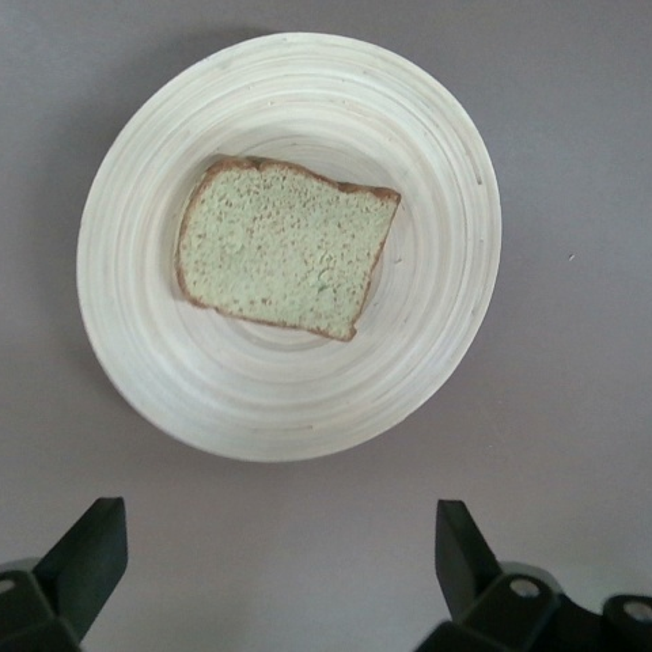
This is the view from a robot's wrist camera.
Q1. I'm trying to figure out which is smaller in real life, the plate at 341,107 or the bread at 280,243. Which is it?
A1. the bread

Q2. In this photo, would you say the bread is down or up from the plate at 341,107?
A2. down

